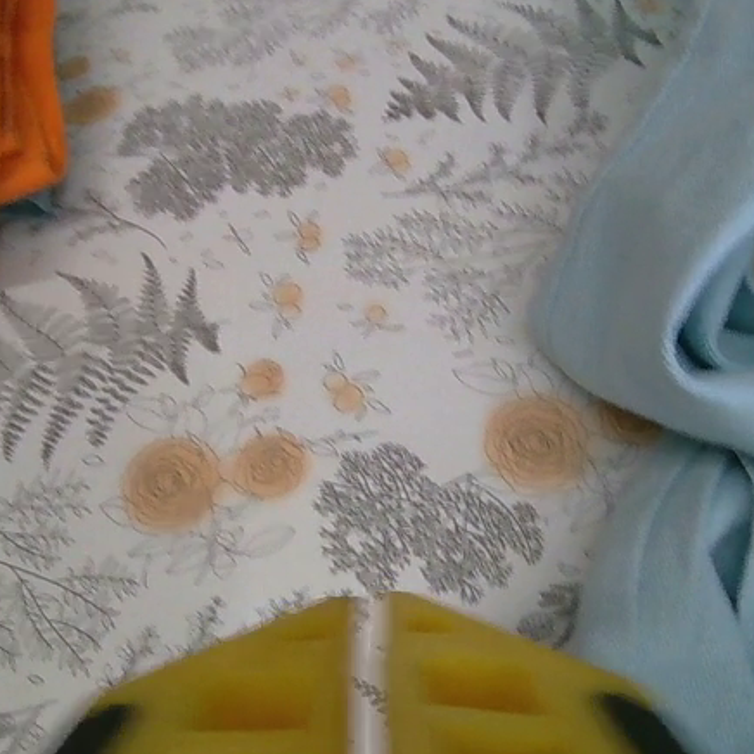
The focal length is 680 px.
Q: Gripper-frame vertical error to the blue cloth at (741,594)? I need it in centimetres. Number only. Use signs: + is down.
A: 7
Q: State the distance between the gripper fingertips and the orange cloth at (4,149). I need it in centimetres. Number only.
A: 29
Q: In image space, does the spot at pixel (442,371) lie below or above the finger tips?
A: above
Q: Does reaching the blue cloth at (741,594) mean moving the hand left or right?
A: right
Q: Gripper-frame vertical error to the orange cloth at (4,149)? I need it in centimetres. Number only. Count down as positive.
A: -3
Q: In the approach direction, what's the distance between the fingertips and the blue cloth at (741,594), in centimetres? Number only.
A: 7
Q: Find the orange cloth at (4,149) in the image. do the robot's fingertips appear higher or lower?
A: lower
